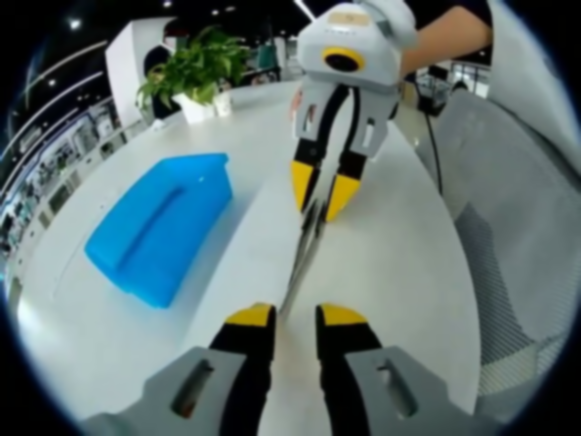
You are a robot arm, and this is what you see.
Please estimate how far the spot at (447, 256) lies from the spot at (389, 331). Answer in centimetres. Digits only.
9.8
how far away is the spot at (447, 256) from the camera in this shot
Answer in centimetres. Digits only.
14.1
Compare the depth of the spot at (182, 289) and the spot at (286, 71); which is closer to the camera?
spot at (182, 289)
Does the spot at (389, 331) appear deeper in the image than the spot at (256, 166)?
No
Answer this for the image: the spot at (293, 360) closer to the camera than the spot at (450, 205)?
Yes
